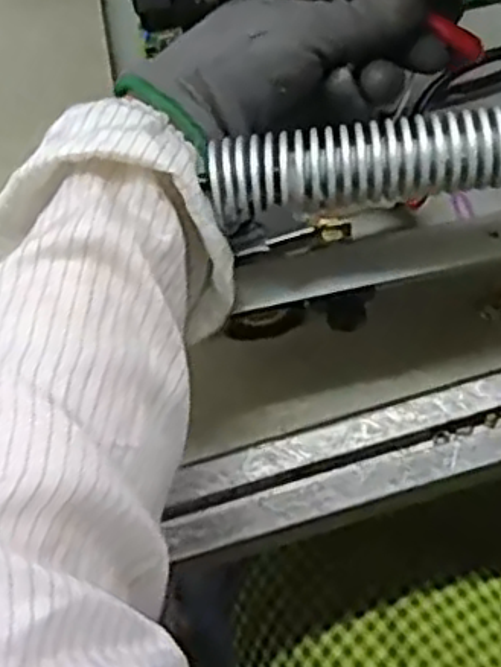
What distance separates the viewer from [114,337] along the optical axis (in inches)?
12.02

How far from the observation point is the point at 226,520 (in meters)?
0.443

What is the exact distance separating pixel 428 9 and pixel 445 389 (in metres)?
0.185

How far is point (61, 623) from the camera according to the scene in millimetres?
246

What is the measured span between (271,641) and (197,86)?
369 millimetres

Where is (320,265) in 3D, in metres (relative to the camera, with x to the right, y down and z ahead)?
(0.031, -0.030, 0.394)

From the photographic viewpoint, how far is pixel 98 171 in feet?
1.079

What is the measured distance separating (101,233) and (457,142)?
135mm

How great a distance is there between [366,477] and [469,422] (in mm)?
59

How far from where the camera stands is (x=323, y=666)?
1.845 feet

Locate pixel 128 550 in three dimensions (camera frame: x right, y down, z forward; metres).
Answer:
(-0.037, 0.064, 0.287)

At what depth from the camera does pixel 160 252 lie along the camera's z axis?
325mm

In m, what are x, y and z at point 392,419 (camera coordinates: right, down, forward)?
(0.069, 0.040, 0.449)

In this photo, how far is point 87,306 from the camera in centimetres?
30.4

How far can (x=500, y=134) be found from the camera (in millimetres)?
325

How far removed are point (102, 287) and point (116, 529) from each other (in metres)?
0.079

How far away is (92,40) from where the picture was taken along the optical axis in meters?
0.554
